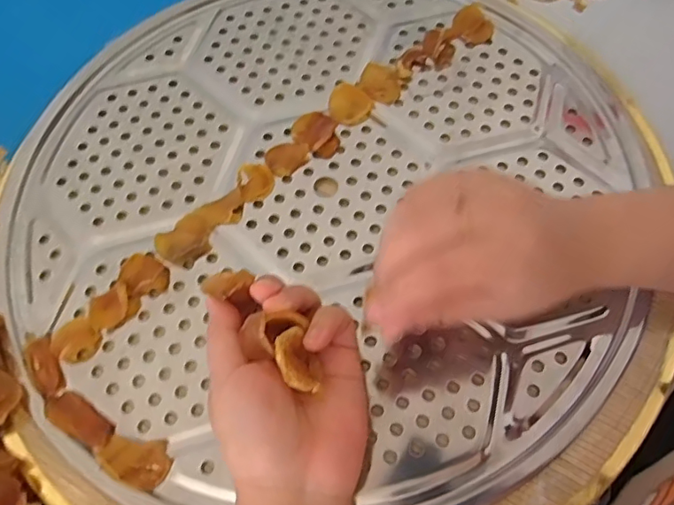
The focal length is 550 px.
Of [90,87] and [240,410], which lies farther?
[90,87]

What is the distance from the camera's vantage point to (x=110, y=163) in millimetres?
431

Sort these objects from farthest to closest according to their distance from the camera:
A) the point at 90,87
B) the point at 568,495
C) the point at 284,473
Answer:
the point at 90,87, the point at 568,495, the point at 284,473

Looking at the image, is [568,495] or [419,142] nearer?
[568,495]

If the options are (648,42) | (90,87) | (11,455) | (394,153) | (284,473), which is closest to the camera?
(284,473)

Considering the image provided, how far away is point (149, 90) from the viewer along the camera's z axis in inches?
18.05

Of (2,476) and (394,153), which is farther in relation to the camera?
(394,153)

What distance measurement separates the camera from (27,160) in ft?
1.456

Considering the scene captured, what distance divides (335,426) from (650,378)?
20.1cm

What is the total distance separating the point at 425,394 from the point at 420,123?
20.8 centimetres

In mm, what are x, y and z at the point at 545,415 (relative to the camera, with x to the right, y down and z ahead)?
(128, 100, 323)

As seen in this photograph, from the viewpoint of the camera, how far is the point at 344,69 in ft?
1.479

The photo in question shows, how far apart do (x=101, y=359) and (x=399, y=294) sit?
22.0 centimetres

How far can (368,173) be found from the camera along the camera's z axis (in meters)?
0.405

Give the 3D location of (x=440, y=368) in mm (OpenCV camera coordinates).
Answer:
(66, 73, 338)

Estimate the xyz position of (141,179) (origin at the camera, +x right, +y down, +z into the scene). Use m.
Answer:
(-0.142, -0.053, 0.422)

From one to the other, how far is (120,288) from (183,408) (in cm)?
9.0

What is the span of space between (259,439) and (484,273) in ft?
0.436

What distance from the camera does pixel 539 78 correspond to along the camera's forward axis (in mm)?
428

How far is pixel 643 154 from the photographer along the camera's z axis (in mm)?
389

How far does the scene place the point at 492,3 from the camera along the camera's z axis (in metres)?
0.467

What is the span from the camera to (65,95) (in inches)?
18.41

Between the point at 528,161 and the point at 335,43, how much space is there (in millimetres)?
190
